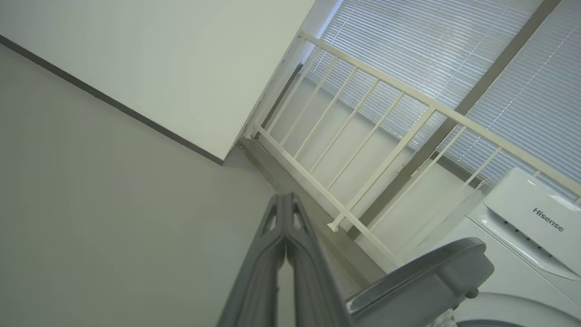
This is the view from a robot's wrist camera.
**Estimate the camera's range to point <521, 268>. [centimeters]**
approximately 41 cm

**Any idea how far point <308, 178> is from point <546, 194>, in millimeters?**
approximately 1170 mm

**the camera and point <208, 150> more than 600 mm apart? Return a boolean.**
true

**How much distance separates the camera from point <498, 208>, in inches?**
approximately 18 in

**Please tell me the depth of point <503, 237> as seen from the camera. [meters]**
approximately 0.44 m

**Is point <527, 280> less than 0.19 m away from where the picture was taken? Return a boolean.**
false

